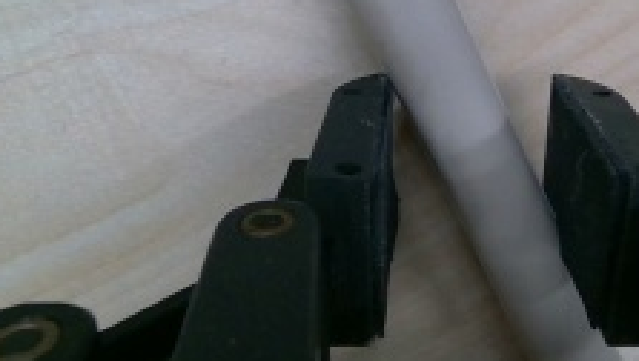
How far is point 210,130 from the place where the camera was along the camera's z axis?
0.381ft

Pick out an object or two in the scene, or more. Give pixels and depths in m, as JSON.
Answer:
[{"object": "table", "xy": [38, 1], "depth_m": 0.120}]

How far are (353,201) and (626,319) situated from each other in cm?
3.7

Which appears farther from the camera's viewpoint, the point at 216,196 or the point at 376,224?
the point at 216,196

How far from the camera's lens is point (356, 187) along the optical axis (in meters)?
0.07

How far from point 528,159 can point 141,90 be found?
0.228ft

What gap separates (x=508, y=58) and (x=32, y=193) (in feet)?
0.29

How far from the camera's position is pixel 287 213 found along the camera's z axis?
76 mm

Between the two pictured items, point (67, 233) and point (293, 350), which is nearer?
point (293, 350)

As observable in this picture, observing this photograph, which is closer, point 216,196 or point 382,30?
point 382,30

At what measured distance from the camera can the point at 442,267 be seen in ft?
0.36

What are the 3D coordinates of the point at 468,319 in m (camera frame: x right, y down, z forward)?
(0.027, 0.025, 0.111)

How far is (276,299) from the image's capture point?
6.4 centimetres

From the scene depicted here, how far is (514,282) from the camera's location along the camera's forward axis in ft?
0.30

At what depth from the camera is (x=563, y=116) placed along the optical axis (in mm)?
86

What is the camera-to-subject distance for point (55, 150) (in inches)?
4.68

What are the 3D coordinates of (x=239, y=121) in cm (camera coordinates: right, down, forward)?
(-1.4, -1.1, 11.6)

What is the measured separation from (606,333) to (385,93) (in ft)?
0.15
